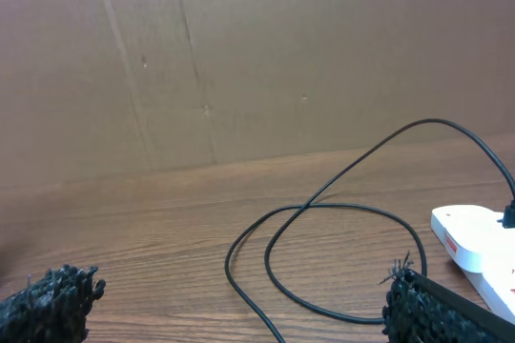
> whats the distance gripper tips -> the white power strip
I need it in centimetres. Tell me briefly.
approx 27.2 centimetres
